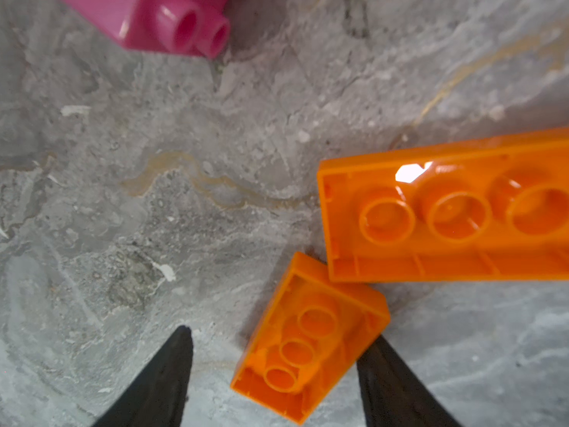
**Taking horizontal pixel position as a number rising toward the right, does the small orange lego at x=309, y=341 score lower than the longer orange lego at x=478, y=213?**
yes

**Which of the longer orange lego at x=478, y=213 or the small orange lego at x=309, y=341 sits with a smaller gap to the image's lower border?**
the small orange lego

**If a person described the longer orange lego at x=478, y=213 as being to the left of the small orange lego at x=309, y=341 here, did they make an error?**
yes

